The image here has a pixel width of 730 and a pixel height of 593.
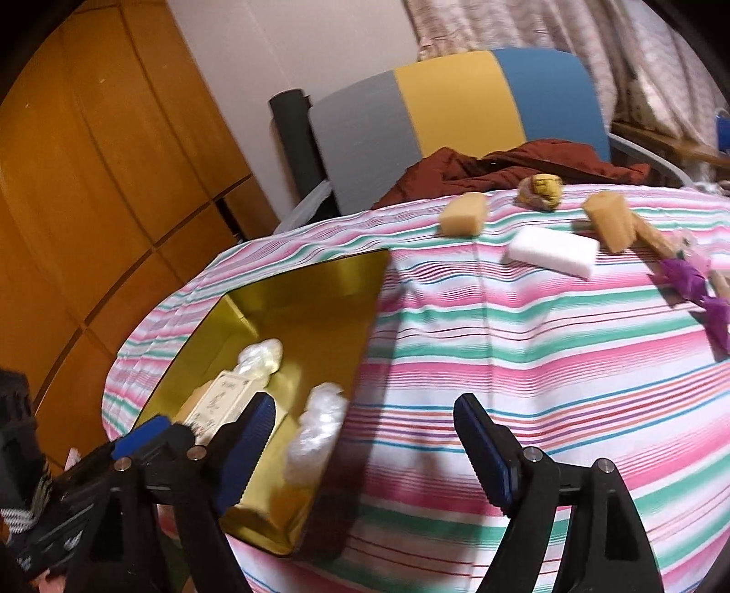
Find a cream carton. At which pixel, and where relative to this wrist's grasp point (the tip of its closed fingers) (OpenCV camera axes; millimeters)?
[218,400], offset (-115, 27, 66)

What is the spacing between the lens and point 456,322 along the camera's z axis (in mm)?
235

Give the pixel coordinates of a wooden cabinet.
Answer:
[92, 183]

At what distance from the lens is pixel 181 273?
87.6cm

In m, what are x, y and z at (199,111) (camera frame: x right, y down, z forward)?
(-0.780, -0.992, 0.888)

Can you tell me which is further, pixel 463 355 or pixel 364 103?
pixel 364 103

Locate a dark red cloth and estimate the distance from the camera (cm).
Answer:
(515,168), 46.1 cm

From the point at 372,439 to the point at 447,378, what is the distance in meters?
0.07

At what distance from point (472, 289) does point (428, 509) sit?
198 millimetres

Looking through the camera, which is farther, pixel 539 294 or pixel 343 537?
pixel 539 294

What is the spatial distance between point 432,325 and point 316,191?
0.88 m

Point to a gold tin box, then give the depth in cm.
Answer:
(292, 292), 35.7 cm

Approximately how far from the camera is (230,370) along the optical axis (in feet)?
1.08

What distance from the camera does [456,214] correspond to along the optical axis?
313 millimetres

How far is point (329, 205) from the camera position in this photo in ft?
3.46

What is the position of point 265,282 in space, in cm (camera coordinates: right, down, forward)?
(-13.1, -5.0, 35.9)

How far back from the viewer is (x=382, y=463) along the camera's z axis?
6.70 inches

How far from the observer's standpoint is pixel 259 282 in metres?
0.36

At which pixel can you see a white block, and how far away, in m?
(552, 251), 0.226 m

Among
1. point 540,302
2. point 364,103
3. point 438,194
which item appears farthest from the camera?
point 364,103

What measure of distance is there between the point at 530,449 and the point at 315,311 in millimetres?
294

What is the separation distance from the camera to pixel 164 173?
77.0 centimetres
